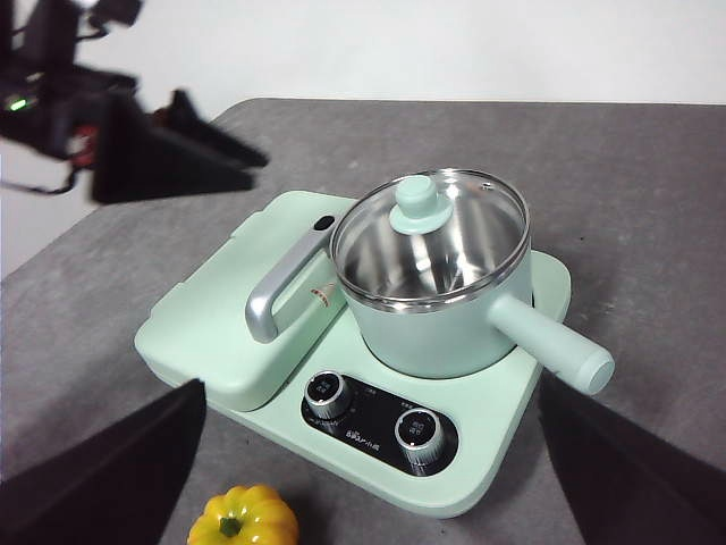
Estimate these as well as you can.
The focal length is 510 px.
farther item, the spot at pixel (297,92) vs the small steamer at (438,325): spot at pixel (297,92)
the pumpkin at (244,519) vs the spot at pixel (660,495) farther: pumpkin at (244,519)
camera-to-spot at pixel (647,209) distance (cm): 54.7
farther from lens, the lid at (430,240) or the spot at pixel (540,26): spot at pixel (540,26)
